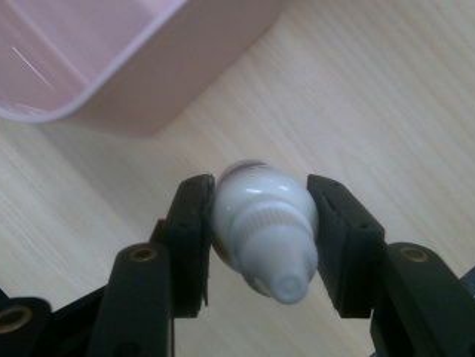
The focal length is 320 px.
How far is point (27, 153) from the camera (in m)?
0.235
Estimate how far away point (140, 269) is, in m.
0.065
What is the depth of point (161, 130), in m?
0.224
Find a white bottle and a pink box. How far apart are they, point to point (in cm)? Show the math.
White bottle: at (264, 214), depth ≈ 7.8 cm
Pink box: at (63, 78), depth ≈ 23.1 cm
Offset across the image ≈ 15.1 cm
Depth offset = 23.1 - 7.8 = 15.3 cm
Distance = √(offset across the image² + depth offset²) = √(15.1² + 15.3²) = 21.5 cm
